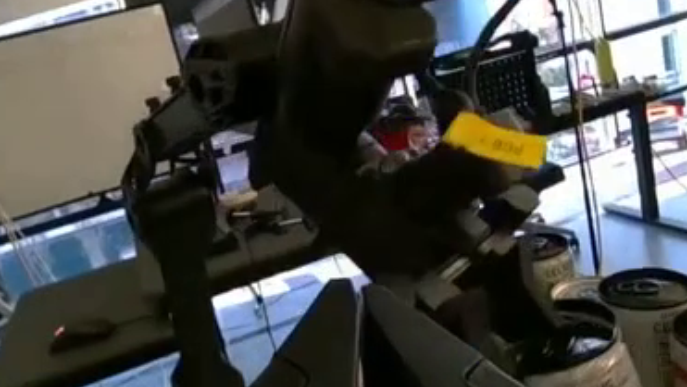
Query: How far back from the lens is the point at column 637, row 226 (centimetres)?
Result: 324.3 centimetres
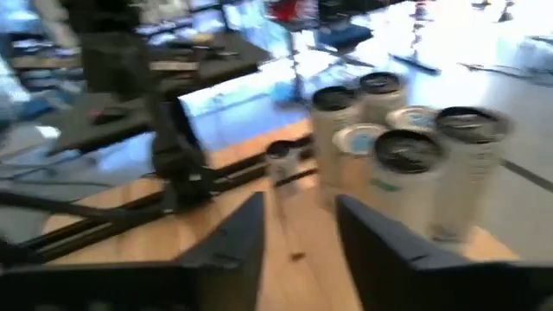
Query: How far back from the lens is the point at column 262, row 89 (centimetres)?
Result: 314.4 centimetres
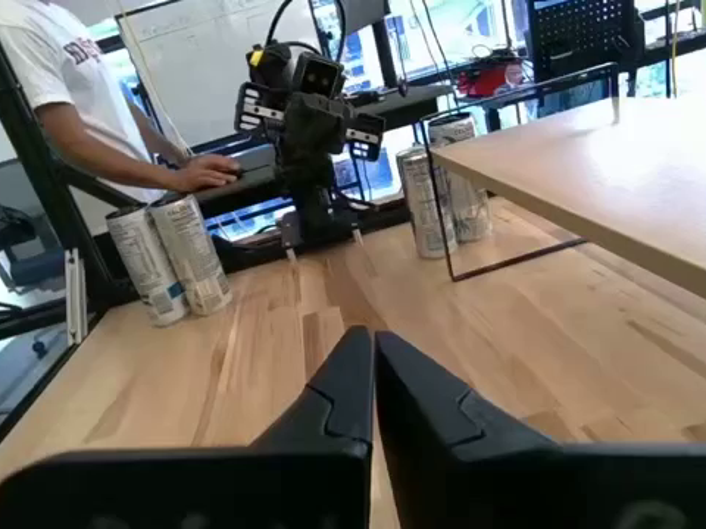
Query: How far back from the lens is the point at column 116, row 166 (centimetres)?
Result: 70.4 centimetres
